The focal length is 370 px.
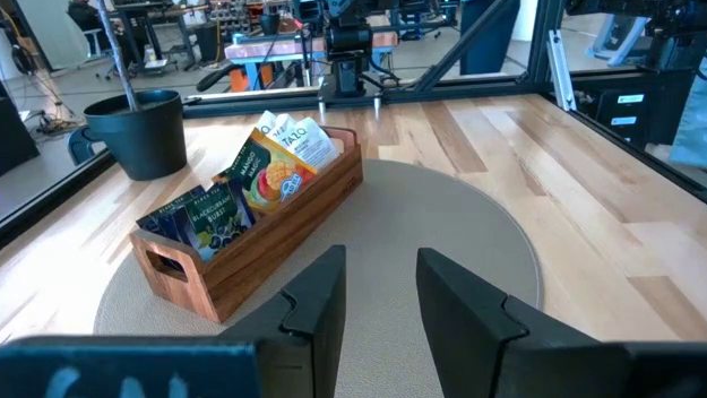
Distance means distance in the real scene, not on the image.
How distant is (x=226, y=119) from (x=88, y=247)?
1.356 ft

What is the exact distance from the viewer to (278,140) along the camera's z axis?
15.27 inches

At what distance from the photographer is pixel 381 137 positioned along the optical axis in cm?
59.9

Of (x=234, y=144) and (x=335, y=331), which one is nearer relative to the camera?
(x=335, y=331)

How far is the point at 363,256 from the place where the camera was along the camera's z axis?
327 mm

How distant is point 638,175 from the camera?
0.42 m

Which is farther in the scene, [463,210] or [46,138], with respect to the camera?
[46,138]

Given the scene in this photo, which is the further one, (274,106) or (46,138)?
(46,138)

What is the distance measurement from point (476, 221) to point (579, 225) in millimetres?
102

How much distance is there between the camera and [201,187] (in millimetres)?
307

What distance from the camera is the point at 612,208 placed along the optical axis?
37.4cm

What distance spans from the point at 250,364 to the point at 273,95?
2.750 ft

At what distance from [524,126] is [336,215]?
15.00 inches

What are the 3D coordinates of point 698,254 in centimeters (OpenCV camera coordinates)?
(28.4, 4.6, 29.7)

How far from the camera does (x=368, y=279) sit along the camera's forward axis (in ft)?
0.99

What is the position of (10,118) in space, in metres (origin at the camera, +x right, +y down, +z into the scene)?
(-2.774, -0.654, 2.957)

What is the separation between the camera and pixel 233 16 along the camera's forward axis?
3.76 meters

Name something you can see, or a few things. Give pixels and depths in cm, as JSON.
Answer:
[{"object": "small flat square tea sachets", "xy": [263, 165], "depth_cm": 35.0}]
